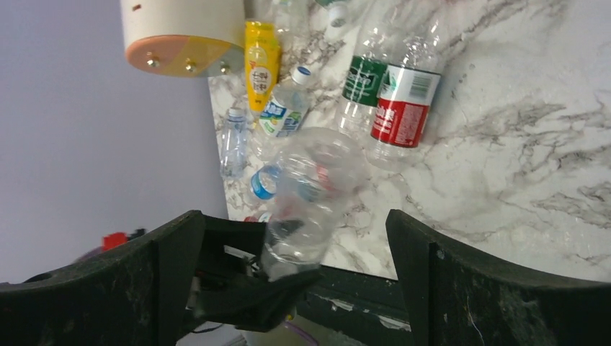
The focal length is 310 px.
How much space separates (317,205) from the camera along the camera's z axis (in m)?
0.258

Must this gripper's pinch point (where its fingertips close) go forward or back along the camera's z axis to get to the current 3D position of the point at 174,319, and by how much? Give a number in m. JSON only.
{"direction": "back", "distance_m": 0.035}

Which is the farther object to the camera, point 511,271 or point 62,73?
point 62,73

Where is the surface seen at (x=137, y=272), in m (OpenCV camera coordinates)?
(-0.050, 0.028, 0.090)

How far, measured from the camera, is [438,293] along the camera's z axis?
9.1cm

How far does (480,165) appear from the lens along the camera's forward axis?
0.360 meters

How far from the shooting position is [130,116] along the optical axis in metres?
0.829

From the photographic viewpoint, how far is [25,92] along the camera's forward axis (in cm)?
70.6

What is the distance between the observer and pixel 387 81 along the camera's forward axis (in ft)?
1.224

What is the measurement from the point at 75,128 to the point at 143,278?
85.4 cm

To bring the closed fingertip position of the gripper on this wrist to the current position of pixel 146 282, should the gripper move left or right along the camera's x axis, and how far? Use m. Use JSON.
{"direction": "left", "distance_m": 0.043}

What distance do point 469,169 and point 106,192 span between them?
32.08 inches

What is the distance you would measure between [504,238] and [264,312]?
0.275m

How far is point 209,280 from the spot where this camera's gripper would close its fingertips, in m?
0.204

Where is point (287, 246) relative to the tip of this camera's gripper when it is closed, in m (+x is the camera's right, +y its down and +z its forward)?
(-0.012, 0.047, 0.138)

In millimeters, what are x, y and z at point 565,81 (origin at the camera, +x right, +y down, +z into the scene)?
(243, -88, 291)

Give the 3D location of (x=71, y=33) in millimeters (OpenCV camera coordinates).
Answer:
(-588, -352, 767)

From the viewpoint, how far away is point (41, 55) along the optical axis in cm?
72.9

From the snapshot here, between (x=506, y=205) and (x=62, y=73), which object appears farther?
(x=62, y=73)

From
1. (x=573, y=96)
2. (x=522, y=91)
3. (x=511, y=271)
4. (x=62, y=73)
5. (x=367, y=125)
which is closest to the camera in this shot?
(x=511, y=271)

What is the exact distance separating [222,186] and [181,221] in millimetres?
867

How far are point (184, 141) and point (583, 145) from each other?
2.882ft

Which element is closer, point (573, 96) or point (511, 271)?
point (511, 271)

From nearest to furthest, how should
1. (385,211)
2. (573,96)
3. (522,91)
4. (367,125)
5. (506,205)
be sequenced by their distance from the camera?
(573,96), (522,91), (506,205), (367,125), (385,211)

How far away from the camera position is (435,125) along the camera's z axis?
0.396 metres

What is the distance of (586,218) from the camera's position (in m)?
0.291

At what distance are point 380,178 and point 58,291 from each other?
443 mm
